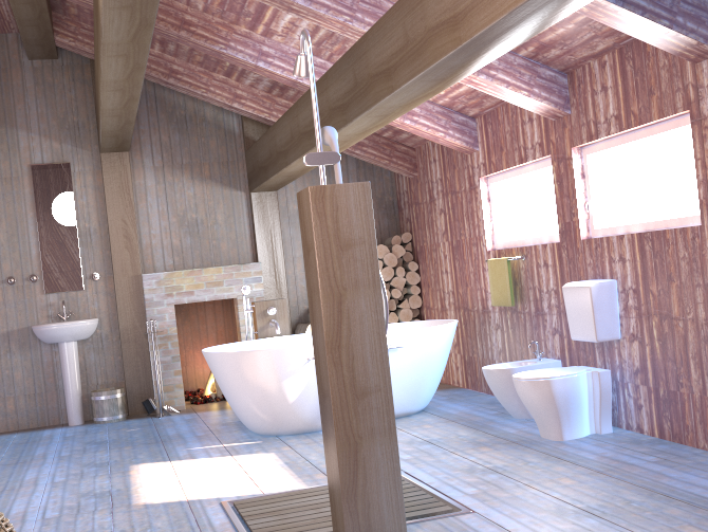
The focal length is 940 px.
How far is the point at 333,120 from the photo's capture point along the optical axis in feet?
19.1

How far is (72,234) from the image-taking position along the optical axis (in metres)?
8.70

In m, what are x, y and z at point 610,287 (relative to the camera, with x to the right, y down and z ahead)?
(1.52, 0.13, 5.54)

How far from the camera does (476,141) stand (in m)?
7.37

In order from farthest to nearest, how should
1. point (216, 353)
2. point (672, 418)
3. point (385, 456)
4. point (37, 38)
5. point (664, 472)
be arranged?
point (37, 38), point (216, 353), point (672, 418), point (664, 472), point (385, 456)

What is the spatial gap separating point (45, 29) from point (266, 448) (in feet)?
13.2

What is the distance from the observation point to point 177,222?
8988 millimetres

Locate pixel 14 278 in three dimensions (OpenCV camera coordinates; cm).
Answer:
(-311, 12, 858)

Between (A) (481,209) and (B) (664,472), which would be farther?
(A) (481,209)

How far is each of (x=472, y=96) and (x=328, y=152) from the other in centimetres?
310

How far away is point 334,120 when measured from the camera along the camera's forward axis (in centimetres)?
580

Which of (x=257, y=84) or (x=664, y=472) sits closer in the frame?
(x=664, y=472)

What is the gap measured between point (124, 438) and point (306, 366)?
184cm

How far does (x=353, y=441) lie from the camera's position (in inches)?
148

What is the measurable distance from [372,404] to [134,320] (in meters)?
5.43

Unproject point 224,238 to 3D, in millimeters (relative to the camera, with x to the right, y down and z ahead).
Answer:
(-1257, -266, 9105)

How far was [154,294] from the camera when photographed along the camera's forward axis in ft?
28.6

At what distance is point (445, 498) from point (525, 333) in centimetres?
266

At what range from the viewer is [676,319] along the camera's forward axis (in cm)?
500

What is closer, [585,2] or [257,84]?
[585,2]

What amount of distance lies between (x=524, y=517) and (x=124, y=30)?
3.06 metres

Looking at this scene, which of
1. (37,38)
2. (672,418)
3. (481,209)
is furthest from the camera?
(37,38)

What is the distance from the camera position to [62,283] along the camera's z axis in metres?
8.67
